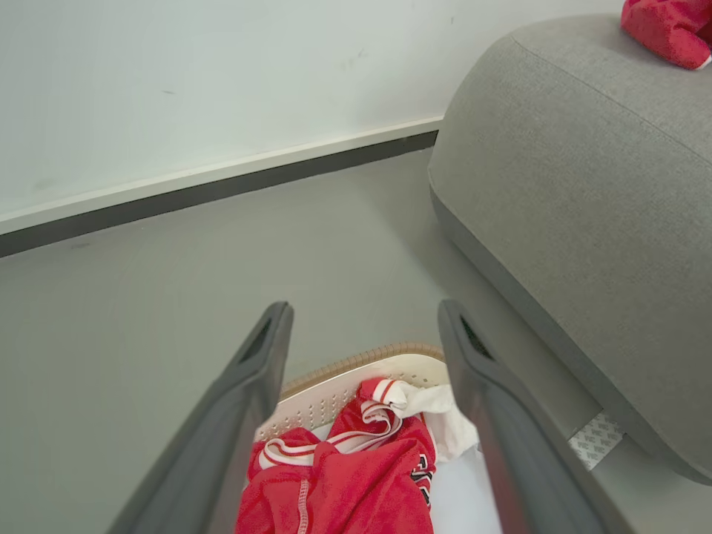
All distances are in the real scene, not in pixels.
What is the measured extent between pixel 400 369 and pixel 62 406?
0.41 m

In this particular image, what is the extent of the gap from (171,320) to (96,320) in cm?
10.1

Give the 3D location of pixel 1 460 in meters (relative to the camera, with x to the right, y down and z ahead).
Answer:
(-0.394, 0.214, 0.370)

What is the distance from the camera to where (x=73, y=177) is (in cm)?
51.2

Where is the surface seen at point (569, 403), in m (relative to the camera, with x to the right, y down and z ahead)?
(0.295, 0.189, 0.484)

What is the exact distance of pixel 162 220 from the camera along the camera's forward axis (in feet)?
2.02

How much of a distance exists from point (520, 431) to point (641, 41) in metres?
0.47

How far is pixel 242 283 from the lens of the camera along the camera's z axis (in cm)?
55.4

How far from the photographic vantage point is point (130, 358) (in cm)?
46.0

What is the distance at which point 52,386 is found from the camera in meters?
0.43

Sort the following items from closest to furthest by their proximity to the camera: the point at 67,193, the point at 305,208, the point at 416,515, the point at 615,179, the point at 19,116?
the point at 416,515 < the point at 615,179 < the point at 19,116 < the point at 67,193 < the point at 305,208

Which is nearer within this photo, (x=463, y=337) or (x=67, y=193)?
(x=463, y=337)

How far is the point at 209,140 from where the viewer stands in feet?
1.90

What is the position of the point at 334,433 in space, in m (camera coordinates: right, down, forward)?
(-0.022, 0.172, 0.364)

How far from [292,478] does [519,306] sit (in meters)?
0.38

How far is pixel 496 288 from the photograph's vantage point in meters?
0.59

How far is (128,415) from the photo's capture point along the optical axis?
41.6 cm

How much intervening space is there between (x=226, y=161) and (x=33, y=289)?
1.128 ft

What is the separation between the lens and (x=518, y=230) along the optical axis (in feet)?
1.45

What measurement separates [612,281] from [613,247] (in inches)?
1.42

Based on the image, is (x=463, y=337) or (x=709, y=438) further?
(x=709, y=438)

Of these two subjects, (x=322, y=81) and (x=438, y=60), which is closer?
(x=322, y=81)

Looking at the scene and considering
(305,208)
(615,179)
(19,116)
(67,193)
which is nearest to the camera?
(615,179)
